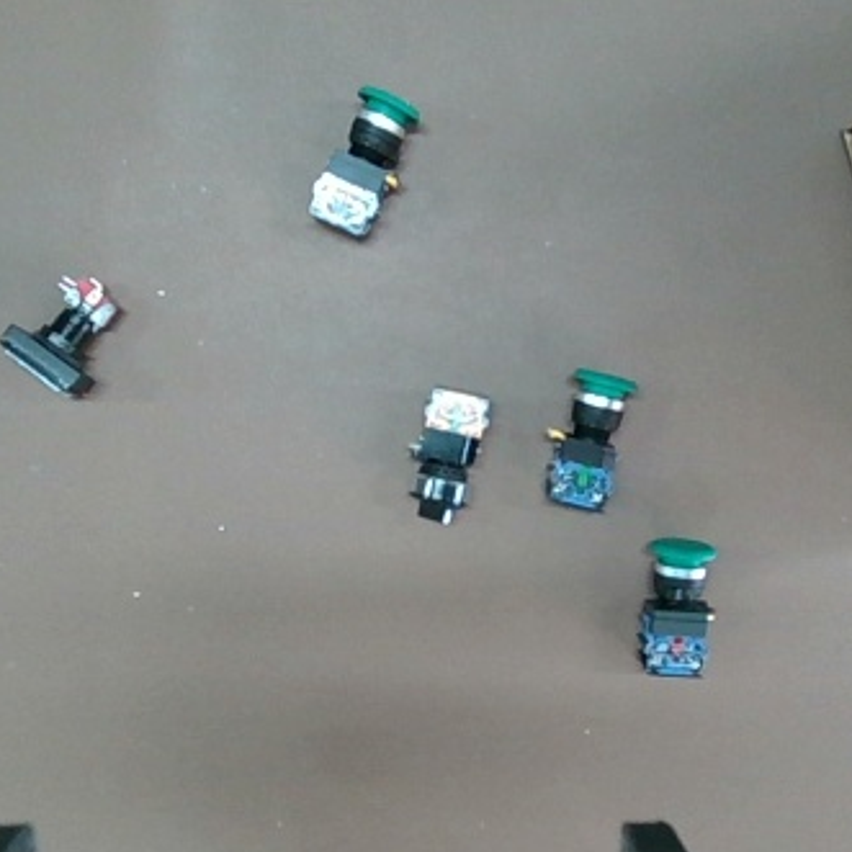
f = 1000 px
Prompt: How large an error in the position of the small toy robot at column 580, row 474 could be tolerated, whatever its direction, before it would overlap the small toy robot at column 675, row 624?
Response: 38 mm

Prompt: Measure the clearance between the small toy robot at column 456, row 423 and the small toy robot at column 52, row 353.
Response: 187 mm

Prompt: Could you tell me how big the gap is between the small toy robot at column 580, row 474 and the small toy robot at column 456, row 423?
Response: 39 mm

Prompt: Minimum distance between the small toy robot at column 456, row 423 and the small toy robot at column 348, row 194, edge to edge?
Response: 97 mm

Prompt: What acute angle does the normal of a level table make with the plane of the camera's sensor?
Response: 87 deg

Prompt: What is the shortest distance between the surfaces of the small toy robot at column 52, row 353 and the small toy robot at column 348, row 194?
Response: 126 mm

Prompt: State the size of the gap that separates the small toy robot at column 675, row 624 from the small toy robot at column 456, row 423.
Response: 110 mm

